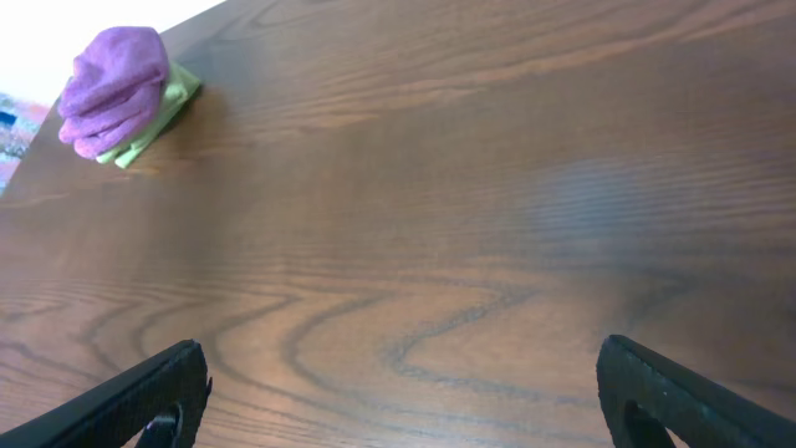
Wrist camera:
**Question:** What's the overall length of the cloth at (108, 105)?
**Answer:** roughly 18.9 cm

**Question:** I'm about to grab the cloth at (108, 105). How wide is it?
**Answer:** roughly 12.0 cm

